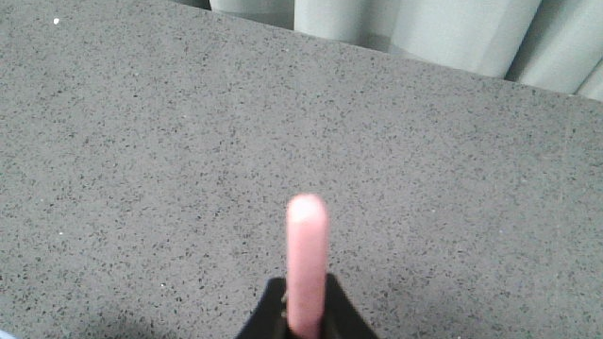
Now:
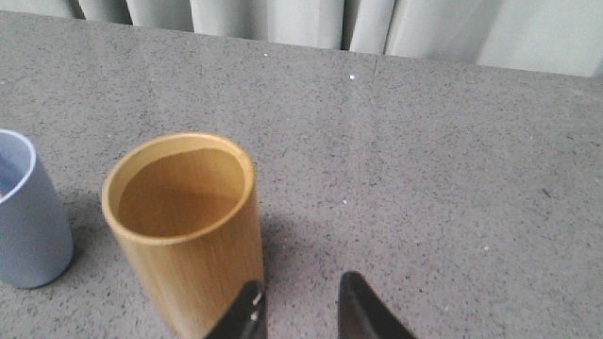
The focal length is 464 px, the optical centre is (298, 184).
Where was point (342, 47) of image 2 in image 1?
[507, 75]
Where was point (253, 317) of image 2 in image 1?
on the gripper
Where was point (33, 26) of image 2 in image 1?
[78, 3]
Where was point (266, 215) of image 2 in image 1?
out of view
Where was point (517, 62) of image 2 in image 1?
out of view
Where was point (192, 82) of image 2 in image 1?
[292, 123]
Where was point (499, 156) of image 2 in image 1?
out of view
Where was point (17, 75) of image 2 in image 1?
[53, 86]
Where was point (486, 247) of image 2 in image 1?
out of view
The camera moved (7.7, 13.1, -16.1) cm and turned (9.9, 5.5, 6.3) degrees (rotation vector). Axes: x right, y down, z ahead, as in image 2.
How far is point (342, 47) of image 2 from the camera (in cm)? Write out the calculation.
In image 1: (507, 75)
Lens distortion: small
Without the rotation = (507, 75) rotated by (-9.9, -5.5, -6.3) degrees = (443, 141)
Parallax in x = 443 - 342 = 101 px
Pixels from centre = 443 - 298 = 145 px
Depth = (focal length * move right - pixels from centre * move ahead) / parallax = (464 * 7.7 - 145 * (-16.1)) / 101 = (3572.8 - (-2334.5)) / 101 = 5907.3 / 101 = 58.5 cm
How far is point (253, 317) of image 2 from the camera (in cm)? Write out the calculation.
In image 1: it moves with the camera, so can't triangulate
Depth ≈ 9.1 cm
